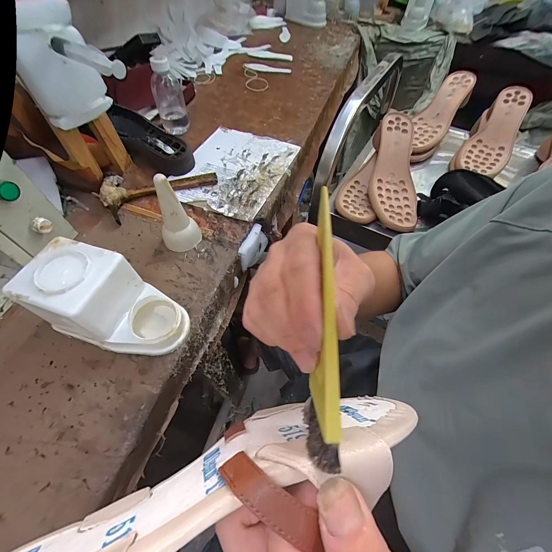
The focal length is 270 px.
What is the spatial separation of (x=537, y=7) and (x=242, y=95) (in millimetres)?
1451

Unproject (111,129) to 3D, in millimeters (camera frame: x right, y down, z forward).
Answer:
(-344, -306, 559)

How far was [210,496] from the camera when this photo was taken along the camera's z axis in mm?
110

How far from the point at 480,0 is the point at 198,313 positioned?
1964 millimetres

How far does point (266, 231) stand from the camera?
0.588 m

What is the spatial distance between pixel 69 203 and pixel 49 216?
12.7 centimetres

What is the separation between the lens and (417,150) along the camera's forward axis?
23.74 inches

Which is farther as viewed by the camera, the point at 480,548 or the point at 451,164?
the point at 451,164

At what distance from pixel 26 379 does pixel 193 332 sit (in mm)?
235

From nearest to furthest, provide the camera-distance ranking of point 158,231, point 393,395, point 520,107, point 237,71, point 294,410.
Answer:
point 294,410 < point 393,395 < point 158,231 < point 520,107 < point 237,71

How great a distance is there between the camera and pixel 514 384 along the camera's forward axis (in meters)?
0.197

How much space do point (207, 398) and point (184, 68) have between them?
1162 millimetres

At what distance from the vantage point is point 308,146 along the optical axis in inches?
29.41

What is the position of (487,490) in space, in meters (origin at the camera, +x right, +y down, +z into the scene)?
(0.159, 0.161, 0.201)

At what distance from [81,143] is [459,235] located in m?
0.655

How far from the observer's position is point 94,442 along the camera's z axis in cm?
33.9

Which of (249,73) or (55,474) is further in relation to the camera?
(249,73)

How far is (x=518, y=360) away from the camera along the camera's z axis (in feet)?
0.653

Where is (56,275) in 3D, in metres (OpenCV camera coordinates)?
(-0.278, -0.001, 0.339)

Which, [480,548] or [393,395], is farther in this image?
[393,395]

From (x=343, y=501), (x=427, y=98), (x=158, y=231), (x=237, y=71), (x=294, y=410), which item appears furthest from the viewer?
(x=427, y=98)

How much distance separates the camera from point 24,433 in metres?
0.343

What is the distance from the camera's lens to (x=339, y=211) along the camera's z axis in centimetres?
50.5
